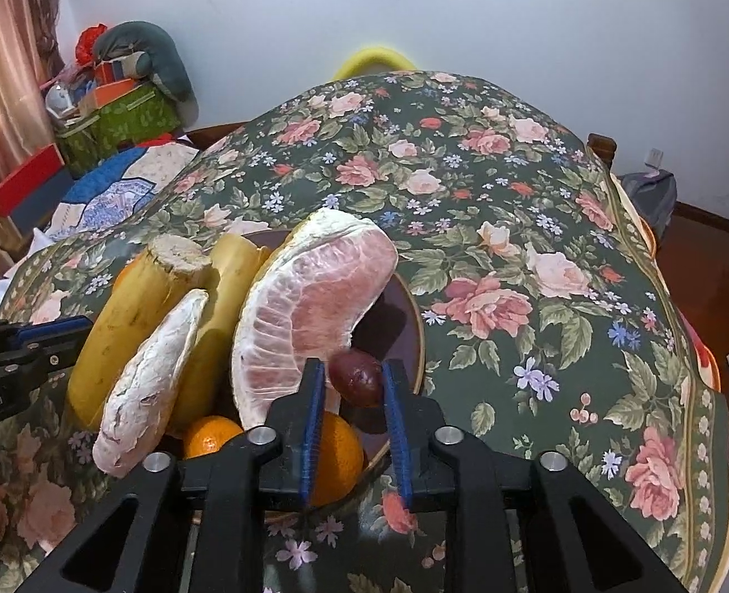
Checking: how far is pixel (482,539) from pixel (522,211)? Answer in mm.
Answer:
281 millimetres.
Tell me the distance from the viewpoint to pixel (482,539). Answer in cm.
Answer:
5 centimetres.
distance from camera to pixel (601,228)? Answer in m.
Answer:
0.28 metres.
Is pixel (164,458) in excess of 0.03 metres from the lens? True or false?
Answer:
True.
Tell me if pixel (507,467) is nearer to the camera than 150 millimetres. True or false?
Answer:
True.
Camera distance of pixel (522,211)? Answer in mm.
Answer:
274 millimetres.
